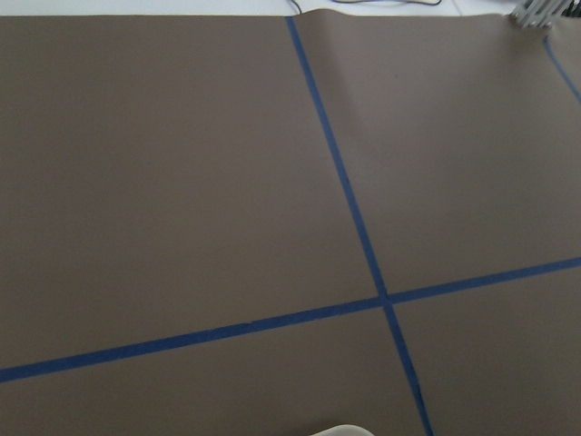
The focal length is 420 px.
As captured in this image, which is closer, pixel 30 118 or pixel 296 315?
pixel 296 315

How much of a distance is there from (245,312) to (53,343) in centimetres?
15.8

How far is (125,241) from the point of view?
1.283ft

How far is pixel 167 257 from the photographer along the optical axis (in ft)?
1.29

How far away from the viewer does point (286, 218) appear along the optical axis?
0.44m

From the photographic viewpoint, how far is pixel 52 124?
0.43 metres

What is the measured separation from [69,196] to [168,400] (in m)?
0.21

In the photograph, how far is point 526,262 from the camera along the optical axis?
1.583 feet

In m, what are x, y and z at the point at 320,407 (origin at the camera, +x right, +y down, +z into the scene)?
(0.025, 0.160, 0.362)

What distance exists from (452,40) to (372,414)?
552 mm

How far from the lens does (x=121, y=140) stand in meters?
0.44

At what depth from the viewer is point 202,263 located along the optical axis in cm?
39.8

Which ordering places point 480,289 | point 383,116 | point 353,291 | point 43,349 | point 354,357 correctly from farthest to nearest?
1. point 383,116
2. point 480,289
3. point 353,291
4. point 354,357
5. point 43,349

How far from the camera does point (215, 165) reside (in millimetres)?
450

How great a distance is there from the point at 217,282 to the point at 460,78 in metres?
0.46

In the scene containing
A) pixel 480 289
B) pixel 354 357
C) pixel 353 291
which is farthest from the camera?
pixel 480 289

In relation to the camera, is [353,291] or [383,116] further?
[383,116]

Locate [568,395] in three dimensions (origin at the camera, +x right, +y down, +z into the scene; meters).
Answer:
(0.276, 0.174, 0.417)

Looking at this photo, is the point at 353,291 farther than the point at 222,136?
No

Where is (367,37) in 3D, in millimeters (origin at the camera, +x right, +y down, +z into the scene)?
(109, -261, 602)

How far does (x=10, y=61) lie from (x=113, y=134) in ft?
0.47

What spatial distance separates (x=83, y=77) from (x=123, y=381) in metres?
0.33

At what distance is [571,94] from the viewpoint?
2.137 ft
